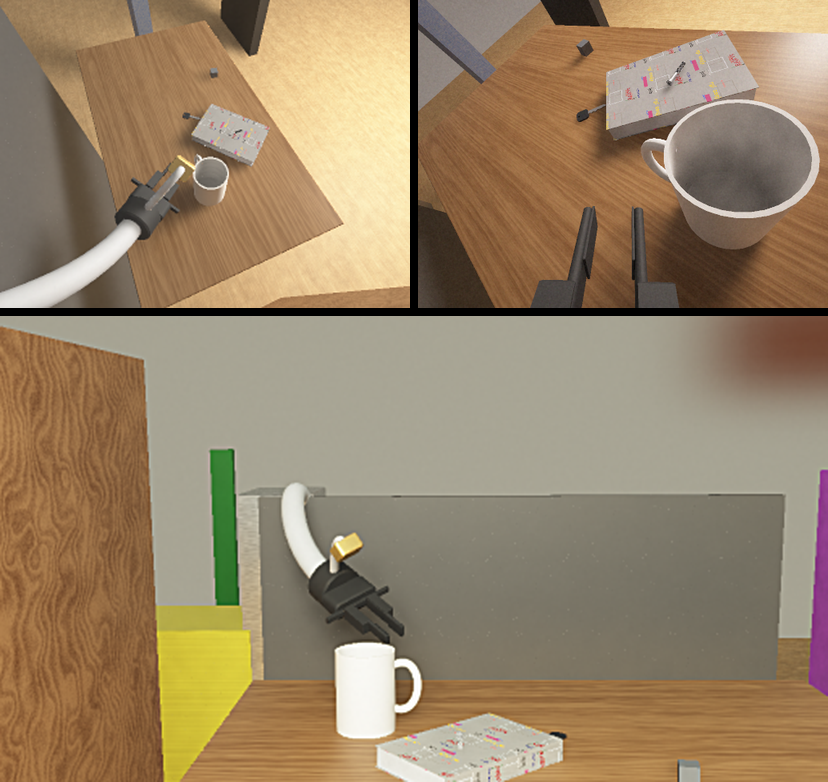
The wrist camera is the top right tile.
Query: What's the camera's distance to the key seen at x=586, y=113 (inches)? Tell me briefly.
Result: 14.4 inches or so.
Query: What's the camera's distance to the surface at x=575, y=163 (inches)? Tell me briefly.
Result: 12.5 inches or so.
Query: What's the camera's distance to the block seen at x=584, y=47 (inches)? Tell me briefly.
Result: 18.1 inches or so.
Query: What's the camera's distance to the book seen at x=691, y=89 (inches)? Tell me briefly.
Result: 10.8 inches or so.
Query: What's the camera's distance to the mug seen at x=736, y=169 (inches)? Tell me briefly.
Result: 8.4 inches or so.
